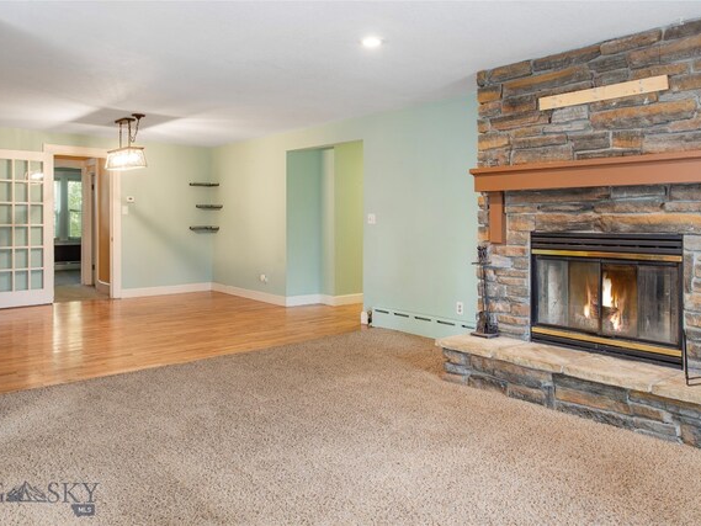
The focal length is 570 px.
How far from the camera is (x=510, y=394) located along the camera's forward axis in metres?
3.73

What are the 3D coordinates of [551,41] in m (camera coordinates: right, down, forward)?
(1.30, -1.44, 3.69)

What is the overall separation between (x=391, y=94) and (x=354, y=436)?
10.8 feet

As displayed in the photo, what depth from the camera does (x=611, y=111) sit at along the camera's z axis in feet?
11.9

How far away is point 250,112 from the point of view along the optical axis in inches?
240

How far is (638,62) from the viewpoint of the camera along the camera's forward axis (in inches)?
138

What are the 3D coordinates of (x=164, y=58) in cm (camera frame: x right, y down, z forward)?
(-135, -149, 409)

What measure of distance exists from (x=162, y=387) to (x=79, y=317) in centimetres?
345

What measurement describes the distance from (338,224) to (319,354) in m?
3.17

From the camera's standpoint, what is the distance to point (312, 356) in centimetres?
481

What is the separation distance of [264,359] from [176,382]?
866 mm

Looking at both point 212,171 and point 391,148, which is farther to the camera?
point 212,171

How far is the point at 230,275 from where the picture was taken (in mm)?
8759

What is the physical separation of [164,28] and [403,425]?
2790mm

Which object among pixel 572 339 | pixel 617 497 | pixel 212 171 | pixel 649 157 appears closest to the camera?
pixel 617 497

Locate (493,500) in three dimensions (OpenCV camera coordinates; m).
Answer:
(0.59, 0.98, 2.34)

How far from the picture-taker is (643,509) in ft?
7.46

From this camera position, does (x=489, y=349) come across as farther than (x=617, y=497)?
Yes

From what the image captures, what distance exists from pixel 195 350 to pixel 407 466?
2.91 m

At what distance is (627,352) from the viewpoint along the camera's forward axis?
11.9ft

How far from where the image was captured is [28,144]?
7.40 m

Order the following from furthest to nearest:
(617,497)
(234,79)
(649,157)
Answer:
(234,79) → (649,157) → (617,497)
